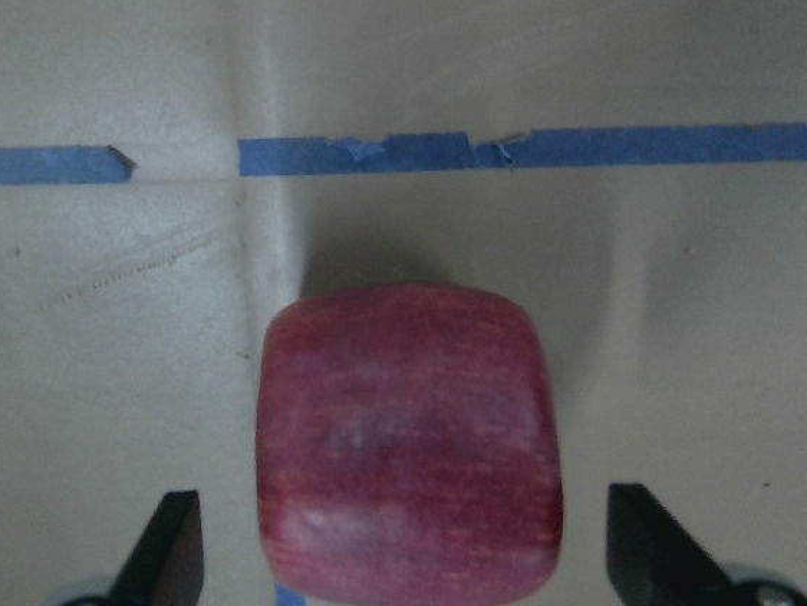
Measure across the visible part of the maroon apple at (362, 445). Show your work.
Physical span ≈ 6.1 cm
Endpoints: (257, 445), (556, 445)
Apparent span = 556 - 257 = 299 px
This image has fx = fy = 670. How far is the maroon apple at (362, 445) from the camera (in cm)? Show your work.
Distance = focal length * physical span / apparent span = 670 * 6.1 / 299 = 13.7 cm
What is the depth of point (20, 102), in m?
0.169
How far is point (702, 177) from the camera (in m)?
0.171
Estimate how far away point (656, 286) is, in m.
0.183
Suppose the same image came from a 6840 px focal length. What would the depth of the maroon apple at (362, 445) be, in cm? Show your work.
Distance = focal length * physical span / apparent span = 6840 * 6.1 / 299 = 139.5 cm
